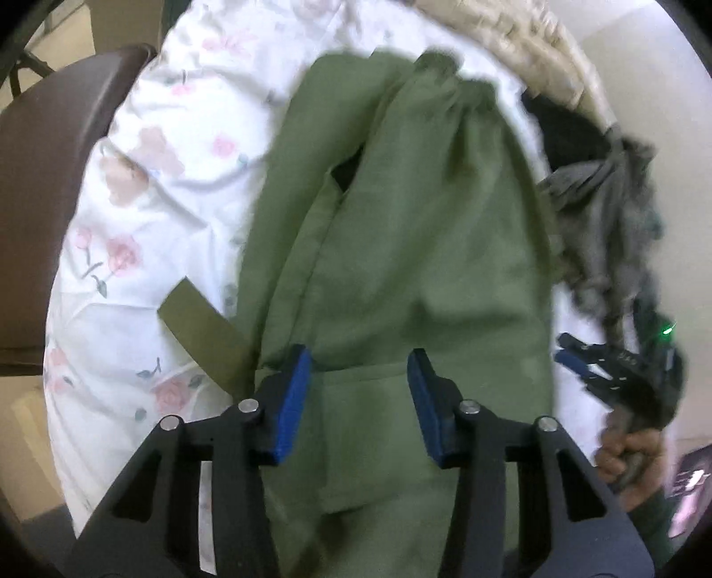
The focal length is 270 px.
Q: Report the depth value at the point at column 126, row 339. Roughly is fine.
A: I'd estimate 10 cm.
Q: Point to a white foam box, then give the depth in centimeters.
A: I can't spot any white foam box.
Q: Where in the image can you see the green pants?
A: column 400, row 231
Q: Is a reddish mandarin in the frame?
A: No
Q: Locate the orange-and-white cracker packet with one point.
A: I don't see an orange-and-white cracker packet.
